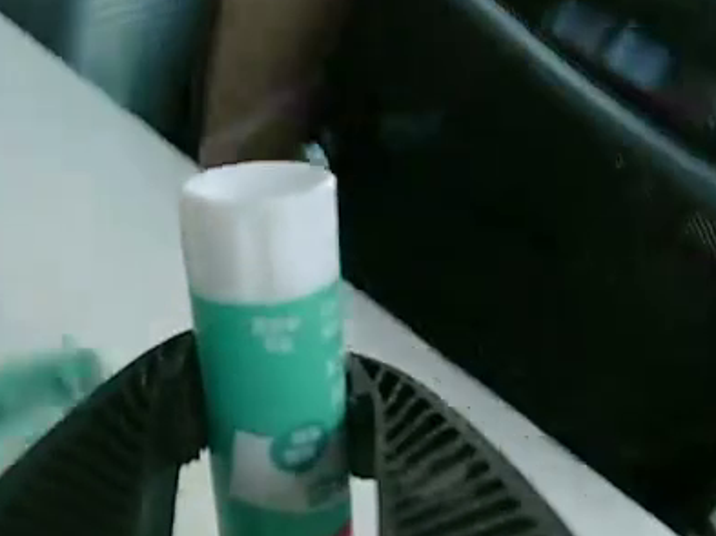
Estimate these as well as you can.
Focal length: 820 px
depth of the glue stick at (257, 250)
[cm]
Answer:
around 11.4 cm
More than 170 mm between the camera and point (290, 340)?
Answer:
no
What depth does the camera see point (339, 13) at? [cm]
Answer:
around 143.8 cm
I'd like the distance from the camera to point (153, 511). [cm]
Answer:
around 9.7 cm
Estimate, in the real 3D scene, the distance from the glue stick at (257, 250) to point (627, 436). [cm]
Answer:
around 58.7 cm
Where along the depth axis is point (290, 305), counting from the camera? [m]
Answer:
around 0.118 m
